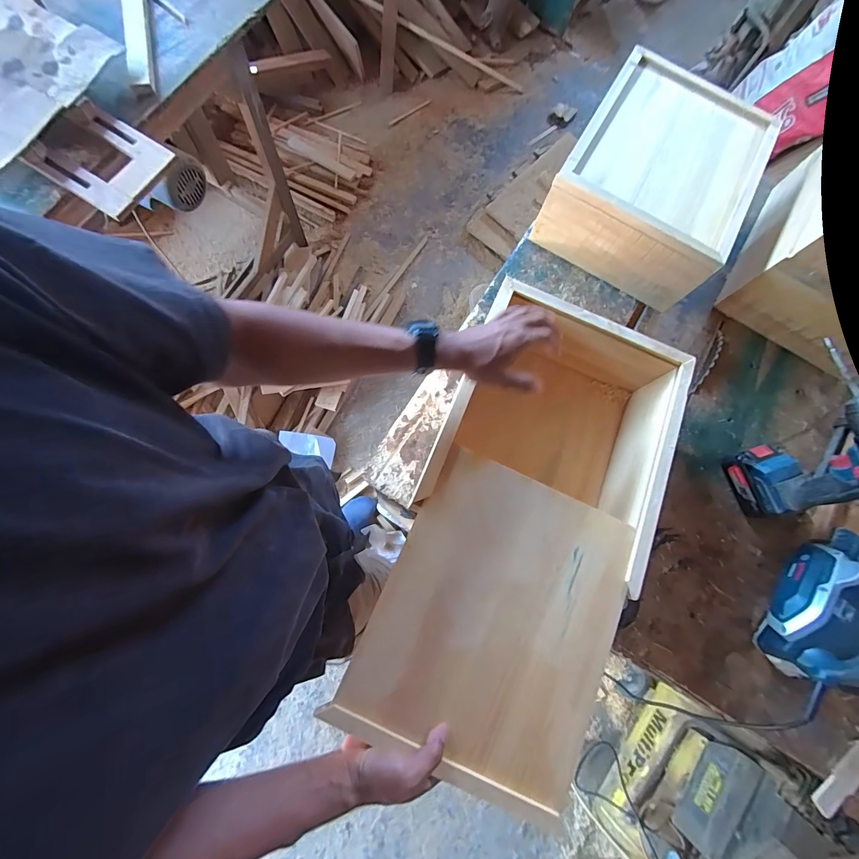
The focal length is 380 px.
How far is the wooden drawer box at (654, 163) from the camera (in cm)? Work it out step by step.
Endpoints: (710, 83), (605, 281)
Real span: about 42.6 cm
Span in the image = sqrt((710 - 605)^2 + (281 - 83)^2) = 224 px
Distance from the camera = focal length * real span / span in the image = 380 * 42.6 / 224 = 72.3 cm
